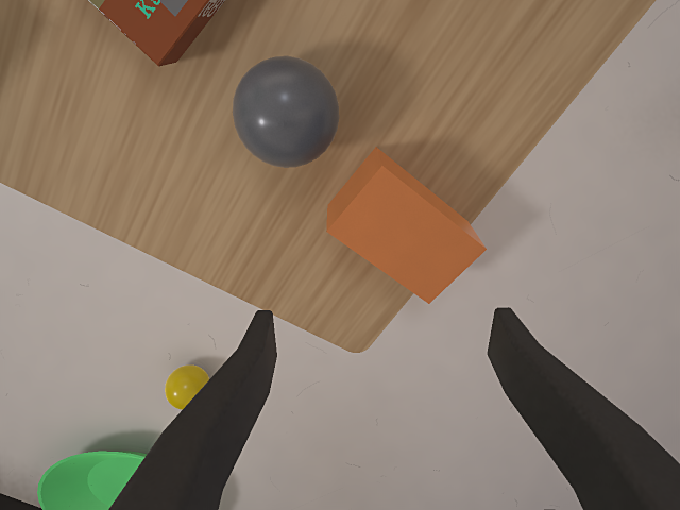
Q1. Report the depth value at the ball at (286,112). Use a full sentence.
A1. In camera coordinates, the ball at (286,112) has a depth of 20.6 cm.

Q2. Which of these two is further from the camera: the plate at (87,480), the block at (402,227)? Use a full sentence.
A2. Of the pair the plate at (87,480) and the block at (402,227), the one farther out is the plate.

Q3. Camera distance of the spot at pixel (564,180)? Use a full sentence.
A3. The camera is separated from the spot at pixel (564,180) by 28.2 cm.

Q4. Tell me the distance between the plate at (87,480) and the ball at (286,112). Use a full sentence.
A4. Between the plate at (87,480) and the ball at (286,112), the distance is 40.5 cm.

Q5. What distance is the spot at pixel (121,55) from the camera at? Use a full sentence.
A5. In this image, the depth of the spot at pixel (121,55) is roughly 24.5 cm.

Q6. Is the spot at pixel (672,338) out past 80 cm from the camera?
A6. no

